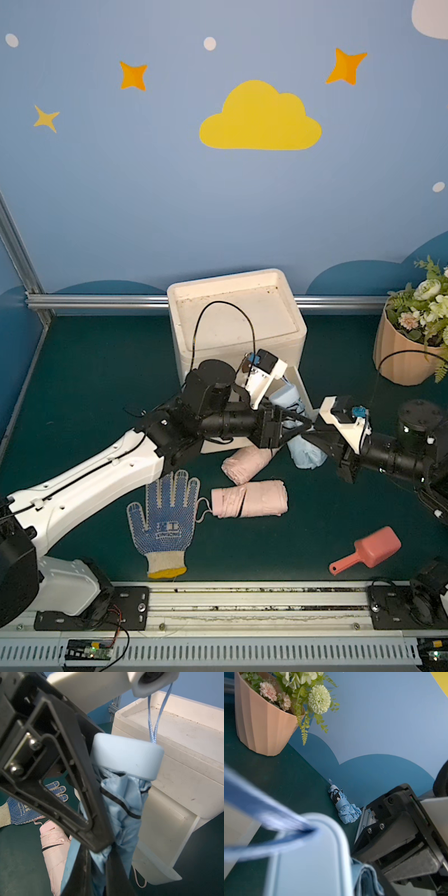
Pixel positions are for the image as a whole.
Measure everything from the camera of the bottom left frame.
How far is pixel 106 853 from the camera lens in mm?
77

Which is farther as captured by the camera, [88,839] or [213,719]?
[213,719]

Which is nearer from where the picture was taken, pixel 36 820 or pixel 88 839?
pixel 88 839

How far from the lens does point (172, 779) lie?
0.281m

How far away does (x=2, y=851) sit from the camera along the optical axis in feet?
0.933

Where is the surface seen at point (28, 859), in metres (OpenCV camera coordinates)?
(-0.209, 0.175, 0.289)

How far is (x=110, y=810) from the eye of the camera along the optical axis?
3.17 inches

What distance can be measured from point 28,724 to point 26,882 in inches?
13.48

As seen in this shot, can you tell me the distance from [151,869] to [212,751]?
0.254 meters

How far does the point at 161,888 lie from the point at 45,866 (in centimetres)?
27.8

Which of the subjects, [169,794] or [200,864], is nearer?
[169,794]

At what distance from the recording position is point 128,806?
8.4cm

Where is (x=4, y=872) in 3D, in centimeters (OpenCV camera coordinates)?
(-25.0, 19.2, 26.2)

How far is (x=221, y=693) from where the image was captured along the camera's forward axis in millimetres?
460

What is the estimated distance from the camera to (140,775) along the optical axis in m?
0.084

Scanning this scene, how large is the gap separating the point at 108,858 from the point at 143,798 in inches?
1.69

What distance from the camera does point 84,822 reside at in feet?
0.255
